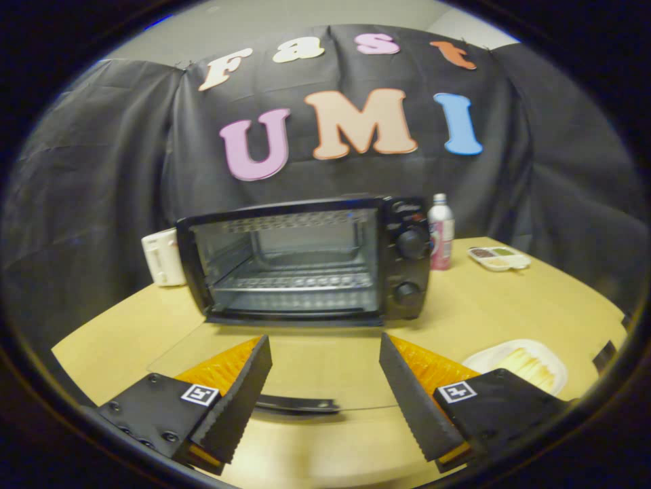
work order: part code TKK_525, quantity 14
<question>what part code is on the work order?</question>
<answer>the part code is TKK_525.</answer>
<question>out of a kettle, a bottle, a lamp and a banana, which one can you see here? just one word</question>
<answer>bottle</answer>
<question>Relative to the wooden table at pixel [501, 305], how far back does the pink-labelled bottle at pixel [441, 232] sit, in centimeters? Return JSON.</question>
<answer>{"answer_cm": 18.4}</answer>
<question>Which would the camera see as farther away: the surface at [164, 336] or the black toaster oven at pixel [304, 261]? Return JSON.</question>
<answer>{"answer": "black toaster oven at pixel [304, 261]"}</answer>
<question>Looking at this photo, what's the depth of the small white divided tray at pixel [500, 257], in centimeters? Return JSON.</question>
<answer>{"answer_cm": 49.0}</answer>
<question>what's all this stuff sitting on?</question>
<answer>it's sitting on a pale yellowish table.</answer>
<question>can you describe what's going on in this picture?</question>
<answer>a two-fingered gripper with orange pads is facing a black toaster oven with a glass front. there's a pink and white bottle, a white object and a couple of white trays or plates around it. colourful cut-out letters hang on the dark cloth behind.</answer>
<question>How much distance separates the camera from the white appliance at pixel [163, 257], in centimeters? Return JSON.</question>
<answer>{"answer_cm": 48.7}</answer>
